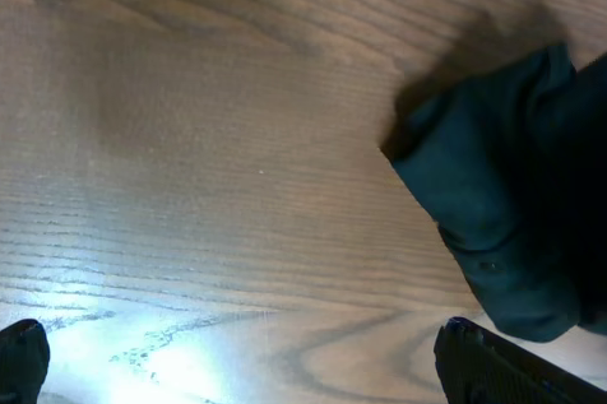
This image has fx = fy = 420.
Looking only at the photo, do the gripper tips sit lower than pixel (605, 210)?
Yes.
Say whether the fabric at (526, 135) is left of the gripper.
No.
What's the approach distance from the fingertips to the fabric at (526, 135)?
21.3 centimetres.
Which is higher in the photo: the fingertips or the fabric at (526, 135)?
The fabric at (526, 135).
